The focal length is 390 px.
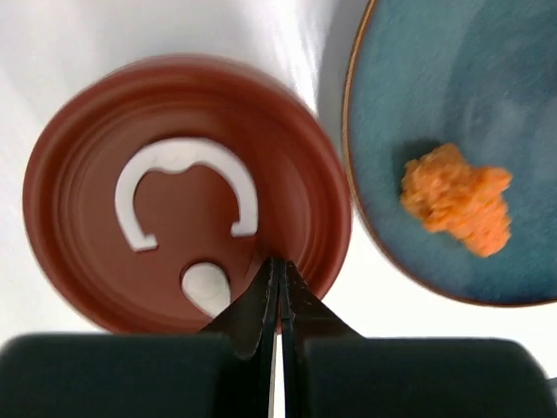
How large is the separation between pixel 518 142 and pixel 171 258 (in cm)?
17.5

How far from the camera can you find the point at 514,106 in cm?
18.4

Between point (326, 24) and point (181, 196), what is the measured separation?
10.0cm

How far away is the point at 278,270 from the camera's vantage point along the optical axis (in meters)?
0.130

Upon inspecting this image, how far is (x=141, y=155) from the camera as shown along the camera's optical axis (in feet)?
0.419

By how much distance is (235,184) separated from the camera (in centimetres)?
13.3

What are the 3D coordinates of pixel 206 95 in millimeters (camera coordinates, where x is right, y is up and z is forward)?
(-22, 35, 122)

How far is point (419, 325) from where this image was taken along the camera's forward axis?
24.6 centimetres

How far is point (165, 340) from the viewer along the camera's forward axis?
3.4 cm

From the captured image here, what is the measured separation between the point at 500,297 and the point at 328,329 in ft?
0.557

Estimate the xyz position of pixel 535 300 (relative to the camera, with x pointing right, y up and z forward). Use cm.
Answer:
(14.2, -5.1, 20.9)

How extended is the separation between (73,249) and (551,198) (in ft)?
0.756

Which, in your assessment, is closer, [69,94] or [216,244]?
[216,244]

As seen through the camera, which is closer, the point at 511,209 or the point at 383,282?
the point at 511,209

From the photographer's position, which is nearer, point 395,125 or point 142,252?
point 142,252

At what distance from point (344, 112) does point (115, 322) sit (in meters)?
0.122

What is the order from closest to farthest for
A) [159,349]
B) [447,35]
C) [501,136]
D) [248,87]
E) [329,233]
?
[159,349] < [248,87] < [329,233] < [447,35] < [501,136]

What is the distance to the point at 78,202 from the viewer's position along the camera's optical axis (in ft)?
0.437

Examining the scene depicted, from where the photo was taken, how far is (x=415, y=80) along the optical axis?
170 mm

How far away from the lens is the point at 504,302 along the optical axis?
20.8 centimetres

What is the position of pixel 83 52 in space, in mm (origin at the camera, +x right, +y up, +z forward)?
(-84, 67, 168)

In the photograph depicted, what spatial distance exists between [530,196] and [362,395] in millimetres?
217

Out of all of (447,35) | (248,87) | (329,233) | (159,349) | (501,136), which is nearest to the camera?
(159,349)
